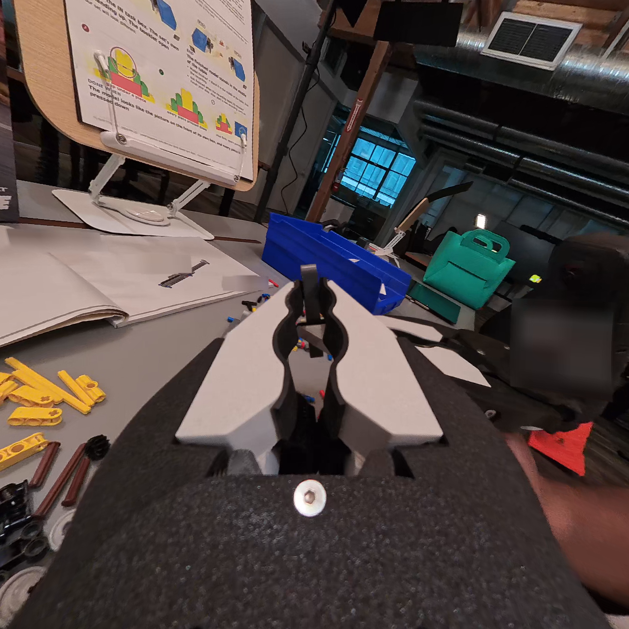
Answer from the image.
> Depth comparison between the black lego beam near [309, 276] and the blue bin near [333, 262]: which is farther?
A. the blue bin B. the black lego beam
A.
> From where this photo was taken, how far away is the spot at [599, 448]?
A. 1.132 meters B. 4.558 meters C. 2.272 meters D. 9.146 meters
C.
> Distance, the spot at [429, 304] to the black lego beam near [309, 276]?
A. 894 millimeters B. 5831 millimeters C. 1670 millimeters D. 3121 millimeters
A.
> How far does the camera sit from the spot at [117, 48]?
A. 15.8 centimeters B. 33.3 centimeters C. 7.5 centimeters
B.
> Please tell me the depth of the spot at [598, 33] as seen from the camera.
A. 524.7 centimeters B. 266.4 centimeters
B.
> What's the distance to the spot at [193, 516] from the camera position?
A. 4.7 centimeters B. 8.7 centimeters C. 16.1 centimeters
A.
